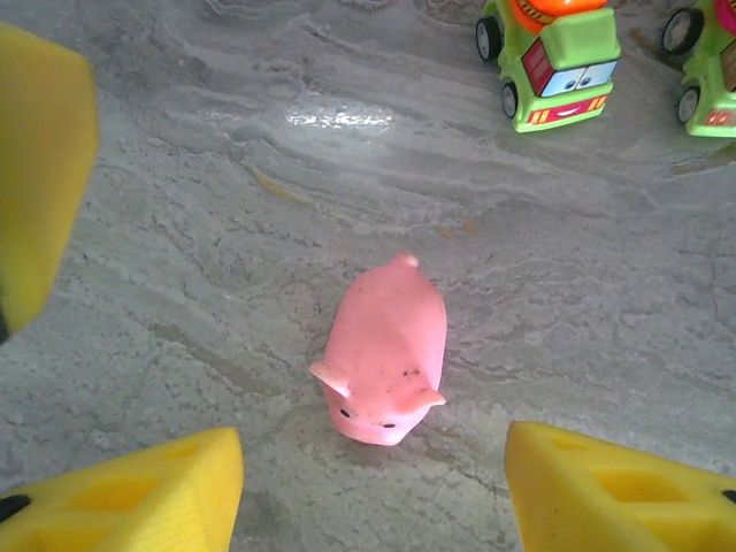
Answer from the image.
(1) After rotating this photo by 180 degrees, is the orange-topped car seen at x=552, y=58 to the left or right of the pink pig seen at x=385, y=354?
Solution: left
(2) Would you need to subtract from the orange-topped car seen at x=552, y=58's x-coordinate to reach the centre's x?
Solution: yes
